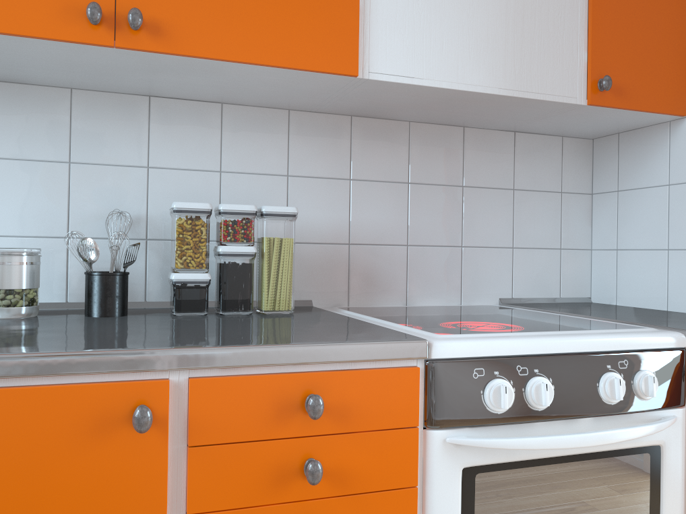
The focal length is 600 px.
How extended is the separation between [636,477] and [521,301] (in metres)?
0.76

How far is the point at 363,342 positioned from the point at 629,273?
122cm

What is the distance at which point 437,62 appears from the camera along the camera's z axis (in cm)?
143

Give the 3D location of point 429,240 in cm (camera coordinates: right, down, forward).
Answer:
(26, -5, 182)

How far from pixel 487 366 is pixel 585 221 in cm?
112

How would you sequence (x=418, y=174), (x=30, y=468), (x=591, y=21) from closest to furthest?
(x=30, y=468) < (x=591, y=21) < (x=418, y=174)

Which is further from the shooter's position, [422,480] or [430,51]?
[430,51]

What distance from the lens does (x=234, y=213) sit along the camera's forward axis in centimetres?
139

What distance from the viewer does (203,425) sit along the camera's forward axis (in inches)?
36.3

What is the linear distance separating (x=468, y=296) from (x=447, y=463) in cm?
85

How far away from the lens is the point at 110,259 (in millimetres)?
1390

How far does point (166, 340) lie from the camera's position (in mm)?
979

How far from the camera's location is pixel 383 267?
1764 mm

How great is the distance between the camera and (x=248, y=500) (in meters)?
0.95

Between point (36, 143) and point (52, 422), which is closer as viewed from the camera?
point (52, 422)

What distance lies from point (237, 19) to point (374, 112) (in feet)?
1.81

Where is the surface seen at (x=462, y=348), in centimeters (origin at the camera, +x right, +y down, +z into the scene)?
(22, 16, 108)

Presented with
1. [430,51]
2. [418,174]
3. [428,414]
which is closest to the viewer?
[428,414]

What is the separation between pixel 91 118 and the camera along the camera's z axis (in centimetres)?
148

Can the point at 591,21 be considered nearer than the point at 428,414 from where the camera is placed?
No

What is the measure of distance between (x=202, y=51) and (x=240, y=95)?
0.97 ft

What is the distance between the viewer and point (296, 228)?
1.67 metres

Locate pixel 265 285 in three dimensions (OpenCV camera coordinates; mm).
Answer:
(-185, 68, 1424)
